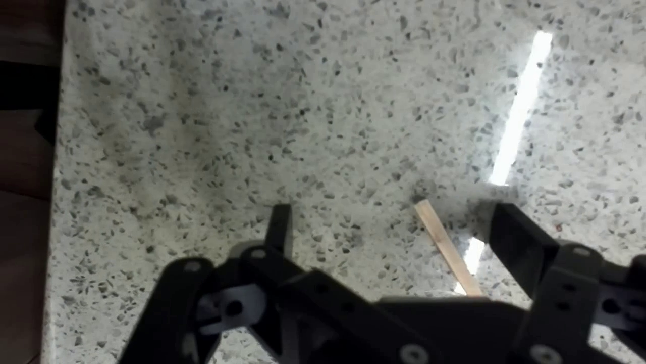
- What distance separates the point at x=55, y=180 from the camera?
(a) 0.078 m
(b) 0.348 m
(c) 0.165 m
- (c) 0.165 m
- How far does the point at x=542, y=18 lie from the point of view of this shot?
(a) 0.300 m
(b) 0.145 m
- (b) 0.145 m
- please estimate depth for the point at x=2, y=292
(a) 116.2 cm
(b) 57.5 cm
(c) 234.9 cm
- (b) 57.5 cm
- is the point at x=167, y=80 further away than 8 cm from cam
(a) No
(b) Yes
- (b) Yes
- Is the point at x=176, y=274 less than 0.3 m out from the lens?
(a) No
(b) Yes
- (b) Yes
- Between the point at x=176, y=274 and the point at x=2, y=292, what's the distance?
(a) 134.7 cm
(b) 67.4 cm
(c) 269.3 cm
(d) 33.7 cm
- (b) 67.4 cm
